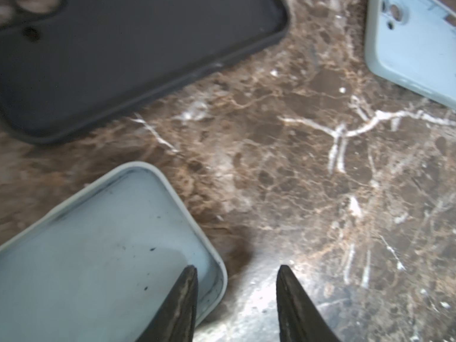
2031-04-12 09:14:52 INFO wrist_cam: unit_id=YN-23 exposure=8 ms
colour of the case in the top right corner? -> light blue
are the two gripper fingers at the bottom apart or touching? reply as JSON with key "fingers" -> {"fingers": "apart"}
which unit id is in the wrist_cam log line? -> The unit id in the log line is YN-23.
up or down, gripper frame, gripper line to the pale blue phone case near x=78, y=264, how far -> 0.013 m up.
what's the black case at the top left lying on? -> The black case is lying on a marble-patterned surface.
